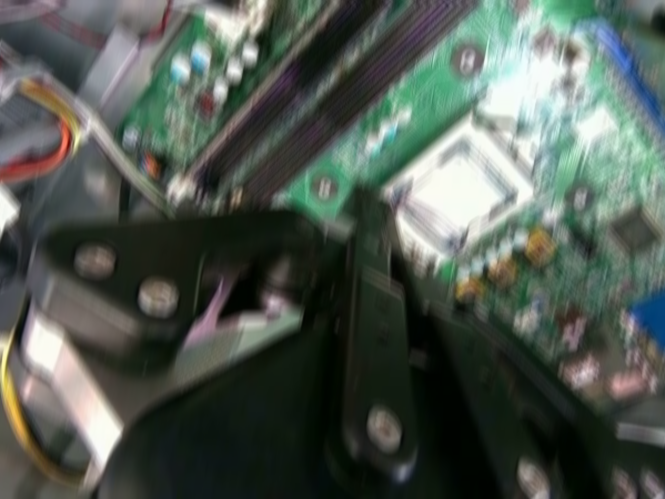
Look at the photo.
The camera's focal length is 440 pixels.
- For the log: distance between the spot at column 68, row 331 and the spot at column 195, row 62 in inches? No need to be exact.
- Best guess: 5 in.
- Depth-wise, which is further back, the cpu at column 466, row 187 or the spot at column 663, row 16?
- That would be the cpu at column 466, row 187.
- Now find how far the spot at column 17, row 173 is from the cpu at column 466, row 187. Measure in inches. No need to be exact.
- 7 in
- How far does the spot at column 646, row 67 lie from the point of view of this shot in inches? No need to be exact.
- Roughly 5 in.
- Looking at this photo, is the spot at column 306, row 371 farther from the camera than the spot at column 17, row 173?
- Nope.
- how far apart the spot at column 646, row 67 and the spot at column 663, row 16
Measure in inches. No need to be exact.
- I get 1 in.
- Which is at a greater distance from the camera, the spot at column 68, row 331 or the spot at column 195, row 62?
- That would be the spot at column 195, row 62.
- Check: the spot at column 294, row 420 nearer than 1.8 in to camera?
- Nope.
